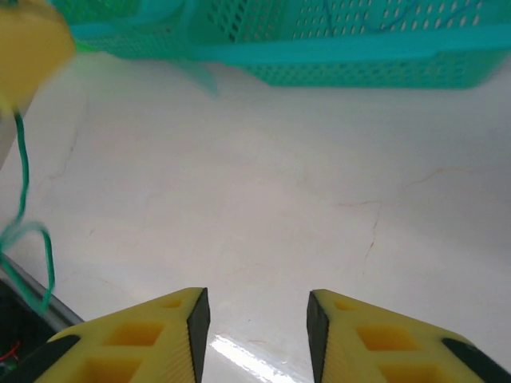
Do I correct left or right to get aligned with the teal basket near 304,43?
Right.
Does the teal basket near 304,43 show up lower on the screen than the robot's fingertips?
No.
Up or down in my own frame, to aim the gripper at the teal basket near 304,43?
Up.
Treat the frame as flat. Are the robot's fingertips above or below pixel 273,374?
Above.
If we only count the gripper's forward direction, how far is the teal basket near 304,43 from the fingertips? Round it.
15 centimeters.
